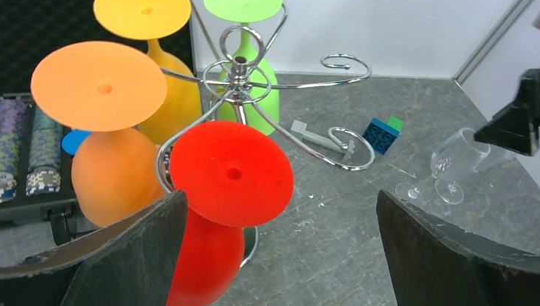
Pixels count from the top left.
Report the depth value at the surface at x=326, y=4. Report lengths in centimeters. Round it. about 72 cm
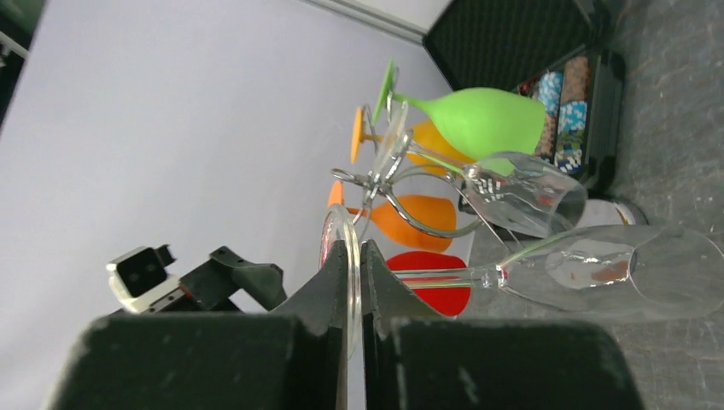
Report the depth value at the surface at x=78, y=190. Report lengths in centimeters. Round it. about 69 cm
